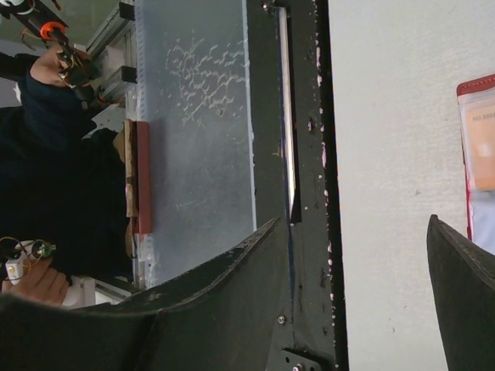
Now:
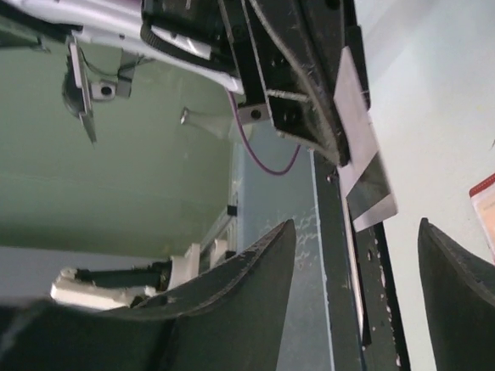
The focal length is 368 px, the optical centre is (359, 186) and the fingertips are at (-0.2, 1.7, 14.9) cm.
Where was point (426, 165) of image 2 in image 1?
[405, 30]
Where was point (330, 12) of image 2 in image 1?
out of view
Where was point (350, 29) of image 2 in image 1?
out of view
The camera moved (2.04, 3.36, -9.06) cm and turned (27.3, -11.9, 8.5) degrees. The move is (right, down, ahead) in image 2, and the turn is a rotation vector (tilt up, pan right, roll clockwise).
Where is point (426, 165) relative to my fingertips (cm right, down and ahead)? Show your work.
Match in image 1: (405, 30)
Lens distortion: small
Corrected for the turn = (405, 30) rotated by (-27.3, 11.9, -8.5) degrees = (469, 201)
Shift in x = 469 - 426 = 43 px
Pixels from centre = 469 - 359 = 110 px
Depth = (focal length * move right - pixels from centre * move ahead) / shift = (368 * 2.04 - 110 * (-9.06)) / 43 = (750.72 - (-996.6)) / 43 = 1747.32 / 43 = 40.6 cm
Right of the camera = (x - centre x) * depth / focal length = (426 - 359) * 40.6 / 368 = 7.4 cm
Down from the camera = (y - centre y) * depth / focal length = (165 - 186) * 40.6 / 368 = -2.3 cm
Offset = (right, down, depth) - fingertips = (7.4, -2.3, 40.6) - (-0.2, 1.7, 14.9) = (7.6, -4.0, 25.7) cm
Would closing now pinch that exact spot? no
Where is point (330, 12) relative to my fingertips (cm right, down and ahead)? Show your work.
Match in image 1: out of view, so can't triangulate
Depth ≈ 17.1 cm
Right of the camera = (x - centre x) * depth / focal length = (330 - 359) * 17.1 / 368 = -1.3 cm
Down from the camera = (y - centre y) * depth / focal length = (12 - 186) * 17.1 / 368 = -8.1 cm
Offset = (right, down, depth) - fingertips = (-1.3, -8.1, 17.1) - (-0.2, 1.7, 14.9) = (-1.1, -9.8, 2.2) cm
Would closing now pinch that exact spot? no
